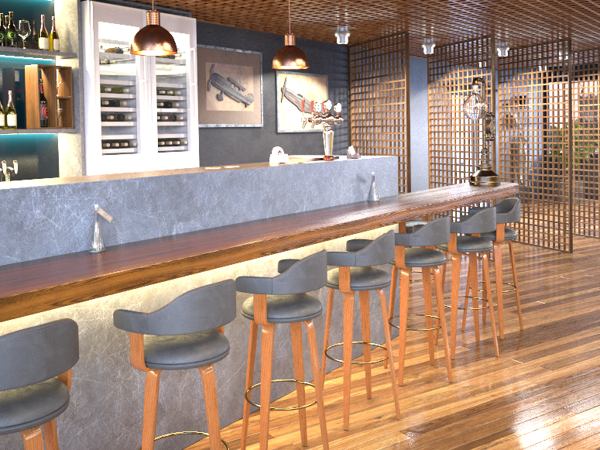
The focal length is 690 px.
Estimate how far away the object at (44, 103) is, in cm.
514.7
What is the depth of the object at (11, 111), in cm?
498.0
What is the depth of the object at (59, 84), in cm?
525.8
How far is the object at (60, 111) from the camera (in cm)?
526.5
